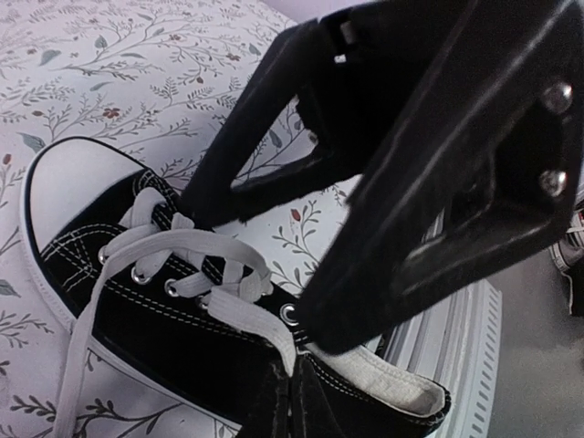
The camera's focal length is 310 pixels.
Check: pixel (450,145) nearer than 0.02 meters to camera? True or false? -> false
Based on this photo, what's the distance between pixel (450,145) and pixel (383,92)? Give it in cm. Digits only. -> 7.4
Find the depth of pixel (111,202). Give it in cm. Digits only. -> 12.8
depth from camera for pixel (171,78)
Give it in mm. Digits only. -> 262
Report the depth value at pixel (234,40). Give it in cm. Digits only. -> 36.1
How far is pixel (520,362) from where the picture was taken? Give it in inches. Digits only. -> 10.1
